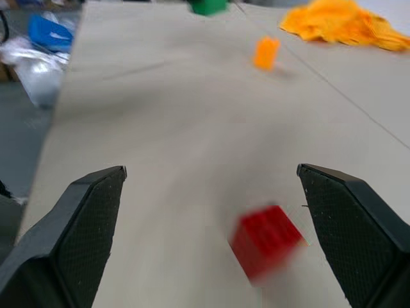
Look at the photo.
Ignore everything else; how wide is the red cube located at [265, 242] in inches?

1.8 inches

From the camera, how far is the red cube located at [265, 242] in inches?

6.1 inches

